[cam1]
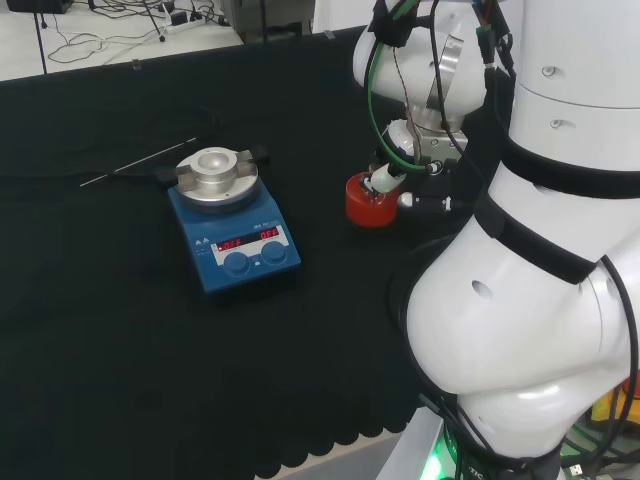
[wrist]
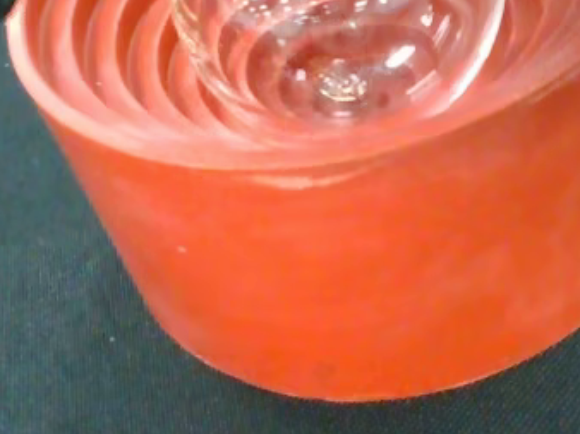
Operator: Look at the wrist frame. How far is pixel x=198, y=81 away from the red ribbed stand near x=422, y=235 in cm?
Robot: They're about 5.1 cm apart.
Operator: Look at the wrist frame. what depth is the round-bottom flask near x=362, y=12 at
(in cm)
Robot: It's about 14.8 cm away.
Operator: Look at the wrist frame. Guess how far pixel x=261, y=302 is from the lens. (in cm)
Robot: Roughly 14.0 cm.
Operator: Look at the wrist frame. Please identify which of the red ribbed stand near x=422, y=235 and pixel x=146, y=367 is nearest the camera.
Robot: The red ribbed stand near x=422, y=235, I think.
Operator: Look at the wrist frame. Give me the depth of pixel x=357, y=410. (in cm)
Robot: 15.4 cm, roughly.
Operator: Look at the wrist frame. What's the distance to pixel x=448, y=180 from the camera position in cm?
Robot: Roughly 12.3 cm.
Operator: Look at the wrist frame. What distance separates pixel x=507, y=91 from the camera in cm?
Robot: Estimated at 11.8 cm.
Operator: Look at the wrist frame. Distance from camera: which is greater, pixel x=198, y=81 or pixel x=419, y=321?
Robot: It would be pixel x=198, y=81.
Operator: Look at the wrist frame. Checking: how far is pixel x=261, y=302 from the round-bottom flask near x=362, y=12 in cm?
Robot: Just about 4.3 cm.
